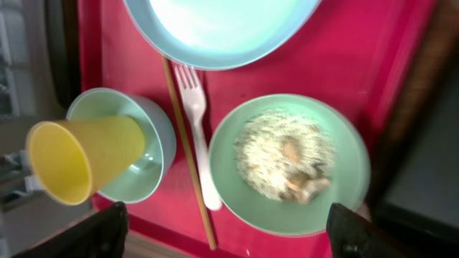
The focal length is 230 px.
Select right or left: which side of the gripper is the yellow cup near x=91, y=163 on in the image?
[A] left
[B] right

A

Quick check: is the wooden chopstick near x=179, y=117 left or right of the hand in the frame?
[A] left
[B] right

A

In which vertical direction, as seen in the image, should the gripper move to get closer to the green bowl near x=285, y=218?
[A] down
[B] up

A

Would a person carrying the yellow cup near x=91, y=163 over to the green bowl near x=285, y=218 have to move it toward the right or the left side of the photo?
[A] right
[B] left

A

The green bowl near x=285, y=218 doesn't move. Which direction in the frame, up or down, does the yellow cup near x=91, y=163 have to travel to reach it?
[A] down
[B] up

A

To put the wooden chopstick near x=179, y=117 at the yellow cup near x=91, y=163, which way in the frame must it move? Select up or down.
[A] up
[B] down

B

